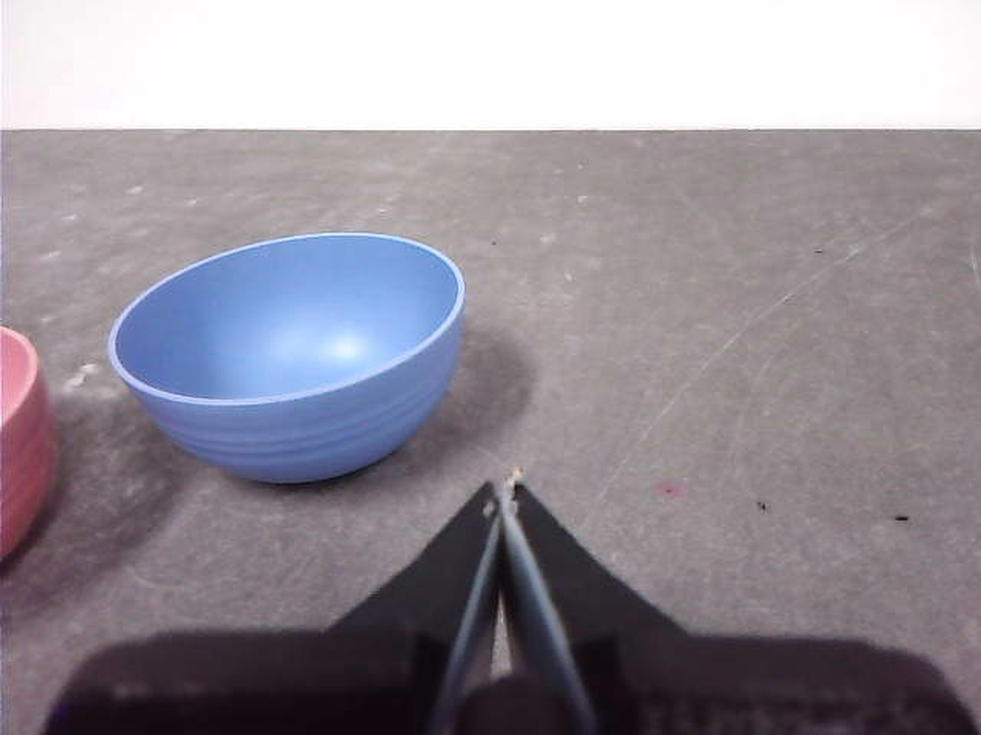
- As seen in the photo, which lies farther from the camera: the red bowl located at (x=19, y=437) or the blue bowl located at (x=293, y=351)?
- The blue bowl.
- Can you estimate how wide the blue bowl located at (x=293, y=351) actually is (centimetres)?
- 12.6 cm.
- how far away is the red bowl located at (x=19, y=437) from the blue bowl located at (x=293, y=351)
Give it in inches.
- 5.4 in.
